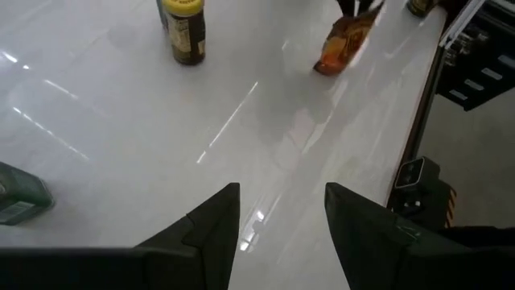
Question: To help someone find the yellow-lidded jar at pixel x=183, y=40, should I tell them to look left of the orange-brown taco seasoning packet at pixel x=351, y=27 in the image? Format: JSON
Answer: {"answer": "yes"}

Question: If I nudge the green-lidded jar at pixel x=26, y=197 closer to the yellow-lidded jar at pixel x=183, y=40, which way does it travel in the photo, right or left? Format: JSON
Answer: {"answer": "right"}

Question: Suppose the image were accidentally flipped top-to-bottom. On which side of centre would the orange-brown taco seasoning packet at pixel x=351, y=27 then be, left or right? Format: JSON
Answer: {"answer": "right"}

Question: If the green-lidded jar at pixel x=26, y=197 slid sideways at a constant speed, which way, left or right, would get it out of the photo later? Format: JSON
Answer: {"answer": "right"}

